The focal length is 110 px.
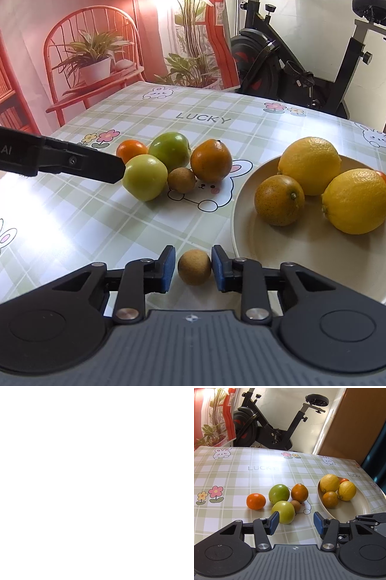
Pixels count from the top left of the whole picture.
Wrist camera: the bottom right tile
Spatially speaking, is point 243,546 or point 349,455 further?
point 349,455

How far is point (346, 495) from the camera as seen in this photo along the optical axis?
277mm

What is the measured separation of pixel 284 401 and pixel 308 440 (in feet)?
1.83

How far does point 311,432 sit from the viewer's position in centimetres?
114.8

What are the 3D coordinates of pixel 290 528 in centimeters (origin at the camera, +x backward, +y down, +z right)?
(-21.5, 9.2, 0.0)

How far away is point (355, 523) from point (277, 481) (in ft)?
0.81

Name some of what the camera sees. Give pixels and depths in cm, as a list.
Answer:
- yellow-green apple (284, 512): 19.6 cm
- green apple (279, 494): 22.6 cm
- tangerine (256, 501): 21.1 cm
- plate (354, 512): 28.3 cm
- exercise bike (268, 426): 76.9 cm

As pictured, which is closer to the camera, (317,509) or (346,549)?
(346,549)

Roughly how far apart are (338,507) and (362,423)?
0.56m

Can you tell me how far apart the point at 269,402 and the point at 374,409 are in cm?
110.4

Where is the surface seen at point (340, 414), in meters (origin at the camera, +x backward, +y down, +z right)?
(-0.499, -0.410, 0.283)

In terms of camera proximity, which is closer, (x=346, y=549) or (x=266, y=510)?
(x=346, y=549)

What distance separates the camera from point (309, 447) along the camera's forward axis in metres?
1.28

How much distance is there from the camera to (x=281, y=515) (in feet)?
0.64

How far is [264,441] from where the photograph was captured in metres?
1.09

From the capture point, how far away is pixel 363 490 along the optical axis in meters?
0.39

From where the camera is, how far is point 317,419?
103.5 cm

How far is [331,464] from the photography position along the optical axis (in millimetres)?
472
